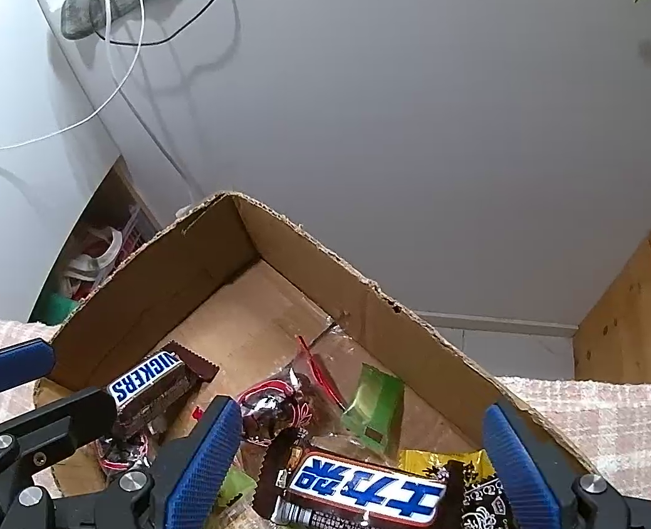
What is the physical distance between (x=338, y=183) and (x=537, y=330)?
24.82 inches

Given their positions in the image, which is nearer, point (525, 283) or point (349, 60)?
point (349, 60)

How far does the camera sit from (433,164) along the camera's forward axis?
543mm

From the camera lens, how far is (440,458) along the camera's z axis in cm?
15.3

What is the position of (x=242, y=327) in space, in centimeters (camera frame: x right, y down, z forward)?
(-5.1, 3.7, 22.7)

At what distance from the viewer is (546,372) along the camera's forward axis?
0.82 metres

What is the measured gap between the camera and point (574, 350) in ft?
2.68

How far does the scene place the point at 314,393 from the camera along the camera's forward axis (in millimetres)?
178

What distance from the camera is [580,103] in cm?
38.7

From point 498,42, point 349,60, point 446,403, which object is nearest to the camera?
point 446,403

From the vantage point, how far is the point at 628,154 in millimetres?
414

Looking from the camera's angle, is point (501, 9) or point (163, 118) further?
point (163, 118)

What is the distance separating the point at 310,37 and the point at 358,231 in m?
0.37

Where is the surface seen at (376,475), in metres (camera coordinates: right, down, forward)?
(0.017, 0.072, 0.118)

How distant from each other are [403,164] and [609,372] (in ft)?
1.93

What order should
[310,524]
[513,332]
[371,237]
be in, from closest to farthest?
[310,524] < [371,237] < [513,332]

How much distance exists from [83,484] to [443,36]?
0.51m

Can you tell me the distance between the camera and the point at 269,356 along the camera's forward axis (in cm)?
21.3

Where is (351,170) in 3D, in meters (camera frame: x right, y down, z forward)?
(0.039, -0.147, 0.588)

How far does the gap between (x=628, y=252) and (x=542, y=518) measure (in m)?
0.73

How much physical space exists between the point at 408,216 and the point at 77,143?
585mm

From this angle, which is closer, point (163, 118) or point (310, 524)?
point (310, 524)

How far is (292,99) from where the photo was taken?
50.0 cm
